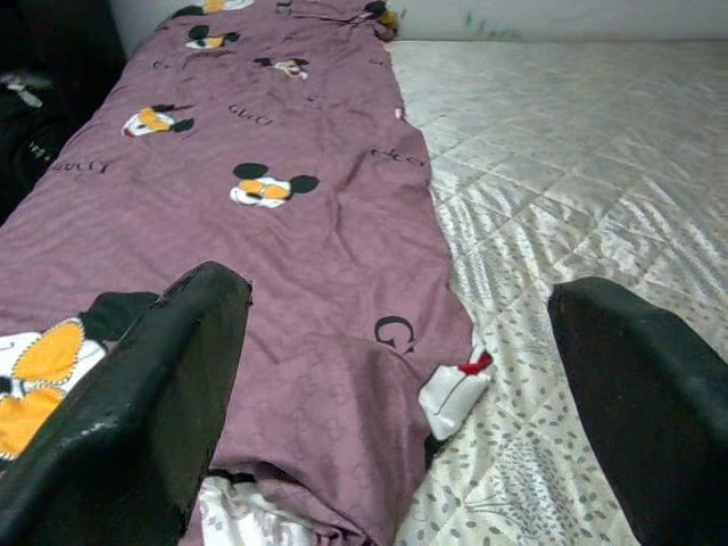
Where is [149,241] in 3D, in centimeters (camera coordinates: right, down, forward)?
(-28.4, -3.7, 61.7)

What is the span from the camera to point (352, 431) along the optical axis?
1.036 ft

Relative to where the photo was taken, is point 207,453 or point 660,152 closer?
point 207,453

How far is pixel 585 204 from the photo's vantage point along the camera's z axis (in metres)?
0.723

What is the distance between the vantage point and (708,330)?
53.4cm

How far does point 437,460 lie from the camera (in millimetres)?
421

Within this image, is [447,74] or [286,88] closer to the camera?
[286,88]

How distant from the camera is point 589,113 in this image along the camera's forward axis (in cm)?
97.5

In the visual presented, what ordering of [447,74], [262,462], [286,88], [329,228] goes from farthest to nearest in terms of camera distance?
[447,74] > [286,88] > [329,228] > [262,462]

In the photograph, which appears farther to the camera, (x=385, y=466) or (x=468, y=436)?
(x=468, y=436)

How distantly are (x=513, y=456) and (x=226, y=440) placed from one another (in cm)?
26.5

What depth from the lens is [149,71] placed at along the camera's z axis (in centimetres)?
102.6

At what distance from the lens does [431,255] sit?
1.883ft

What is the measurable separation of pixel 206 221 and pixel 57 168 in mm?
333

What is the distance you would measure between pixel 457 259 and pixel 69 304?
47.5 centimetres

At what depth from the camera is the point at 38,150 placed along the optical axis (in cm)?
103.7

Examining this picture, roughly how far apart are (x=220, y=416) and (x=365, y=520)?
23.8cm

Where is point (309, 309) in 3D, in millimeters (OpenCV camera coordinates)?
(-59, 45, 518)

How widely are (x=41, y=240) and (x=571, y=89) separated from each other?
109.0 cm

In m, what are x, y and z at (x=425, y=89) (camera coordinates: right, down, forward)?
(0.145, -0.413, 1.056)

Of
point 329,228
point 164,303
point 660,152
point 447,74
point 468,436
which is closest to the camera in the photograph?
point 164,303

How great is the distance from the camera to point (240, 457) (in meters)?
0.291

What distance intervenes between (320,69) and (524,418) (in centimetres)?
89.4
